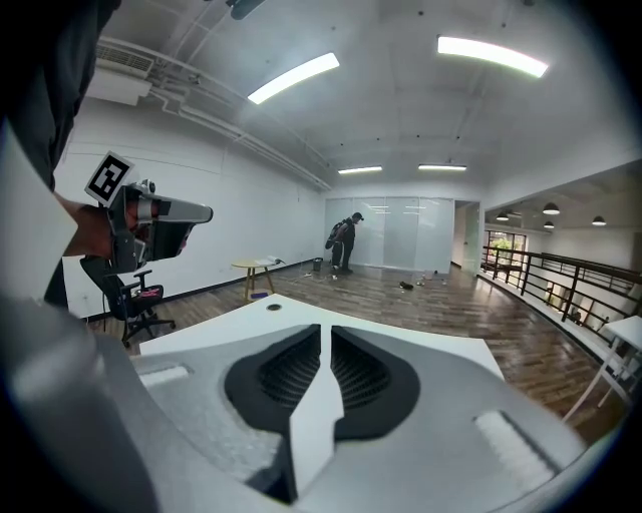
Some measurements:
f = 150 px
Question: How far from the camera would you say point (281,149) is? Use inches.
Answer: ~121.9 in.

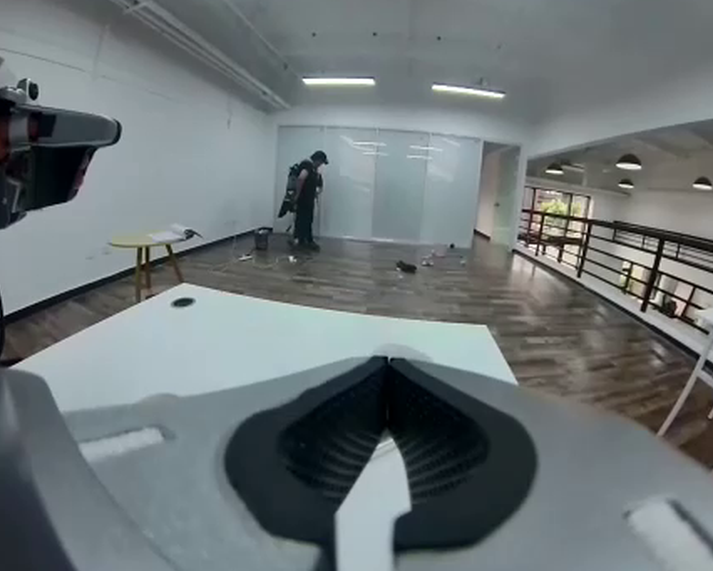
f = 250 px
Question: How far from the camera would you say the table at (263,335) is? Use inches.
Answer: ~20.1 in.

